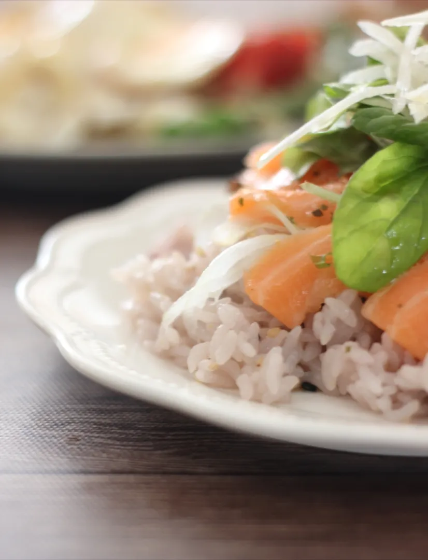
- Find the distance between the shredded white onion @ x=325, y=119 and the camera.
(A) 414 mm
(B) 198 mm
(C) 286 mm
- (C)
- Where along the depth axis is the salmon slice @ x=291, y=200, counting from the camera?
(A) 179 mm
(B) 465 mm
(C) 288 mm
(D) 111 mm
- (C)
